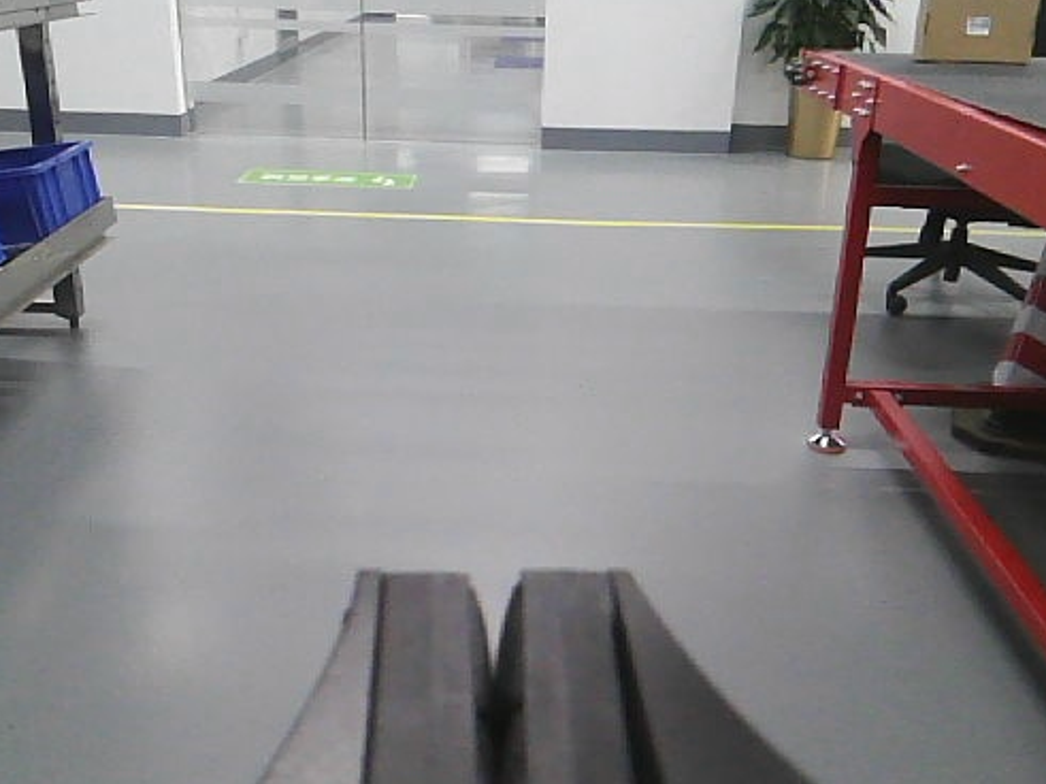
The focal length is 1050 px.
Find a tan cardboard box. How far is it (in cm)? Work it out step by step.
Pixel: (966, 24)
Opposite edges: (919, 23), (1034, 26)
Size in the image = sqrt((1034 - 919)^2 + (26 - 23)^2) = 115 px
Real size: about 25.1 cm
Distance from the camera = focal length * real size / size in the image = 1050 * 25.1 / 115 = 229.2 cm
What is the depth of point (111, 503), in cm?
196.8
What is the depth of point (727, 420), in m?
2.362
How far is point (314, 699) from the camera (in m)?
0.096
